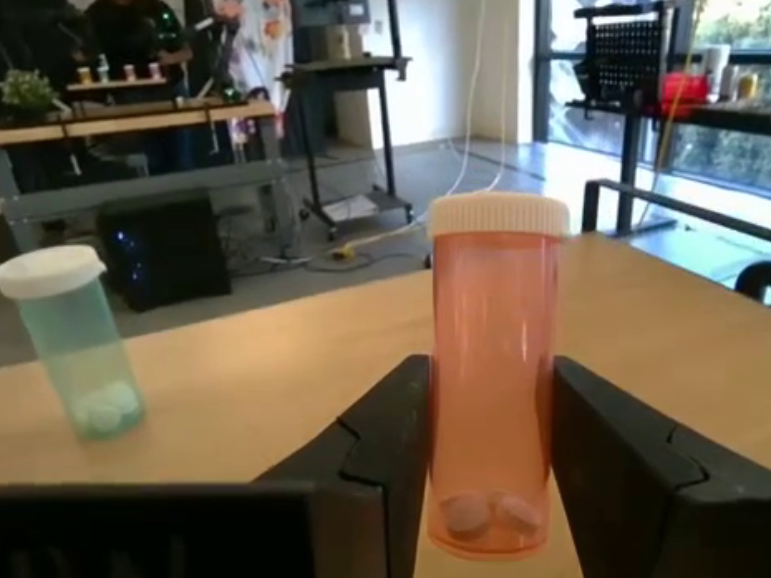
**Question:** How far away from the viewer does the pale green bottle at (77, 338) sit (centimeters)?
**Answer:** 16.7 cm

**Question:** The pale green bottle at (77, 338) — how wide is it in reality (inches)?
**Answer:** 1.0 in

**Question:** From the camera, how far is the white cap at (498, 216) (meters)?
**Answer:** 0.094 m

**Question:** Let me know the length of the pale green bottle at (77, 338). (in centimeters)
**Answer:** 6.5 cm

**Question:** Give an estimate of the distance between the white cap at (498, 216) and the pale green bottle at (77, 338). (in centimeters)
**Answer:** 14.7 cm

